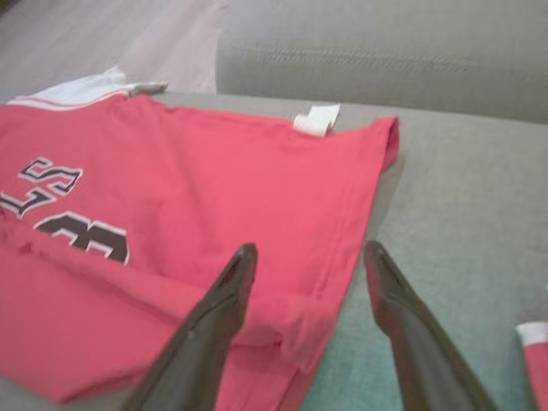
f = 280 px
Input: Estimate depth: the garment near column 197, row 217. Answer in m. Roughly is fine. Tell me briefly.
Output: About 0.18 m.
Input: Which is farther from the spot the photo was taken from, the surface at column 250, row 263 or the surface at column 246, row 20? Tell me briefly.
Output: The surface at column 246, row 20, by depth.
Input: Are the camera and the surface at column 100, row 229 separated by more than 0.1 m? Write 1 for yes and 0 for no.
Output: 1
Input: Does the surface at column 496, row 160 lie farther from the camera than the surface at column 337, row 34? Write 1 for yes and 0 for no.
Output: 0
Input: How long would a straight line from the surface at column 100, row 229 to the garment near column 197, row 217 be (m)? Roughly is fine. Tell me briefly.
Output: Roughly 0.07 m in a straight line.
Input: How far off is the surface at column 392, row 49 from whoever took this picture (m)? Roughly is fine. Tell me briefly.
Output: Estimated at 0.31 m.
